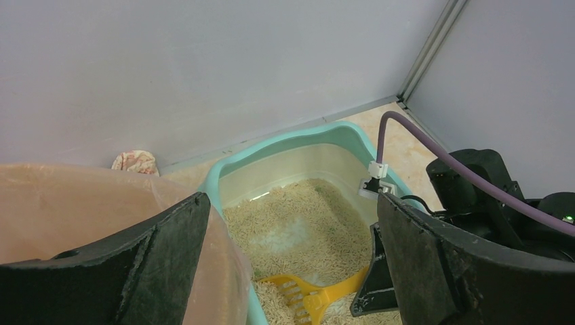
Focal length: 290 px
is the peach bag liner at <81, 202> on the gripper's right side

No.

What advance is still needed to bring the fingertips level with the peach bag liner at <81, 202>? Round it. Tell me briefly.

0.05 m along the approach axis.

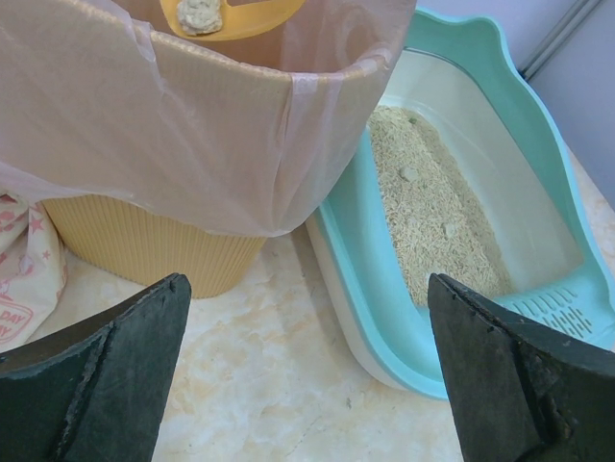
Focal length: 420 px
is the litter box at <355, 289> on the gripper's right side

Yes.

What advance is still needed to bring the fingertips level with the scoop at <230, 19>? Round it. Tell me briefly.

0.18 m along the approach axis.

